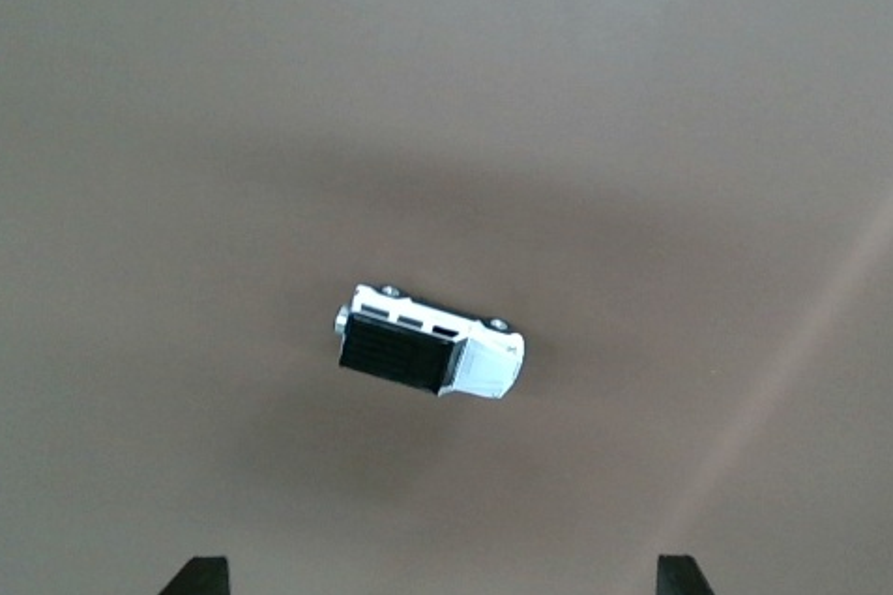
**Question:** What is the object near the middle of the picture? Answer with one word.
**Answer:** Car

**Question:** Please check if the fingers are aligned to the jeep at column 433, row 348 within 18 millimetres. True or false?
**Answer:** false

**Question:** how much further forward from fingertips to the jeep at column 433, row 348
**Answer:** 326 millimetres

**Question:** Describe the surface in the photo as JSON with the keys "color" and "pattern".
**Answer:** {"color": "grayish brown", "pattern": "plain"}

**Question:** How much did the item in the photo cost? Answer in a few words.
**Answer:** Can't tell from the photo.

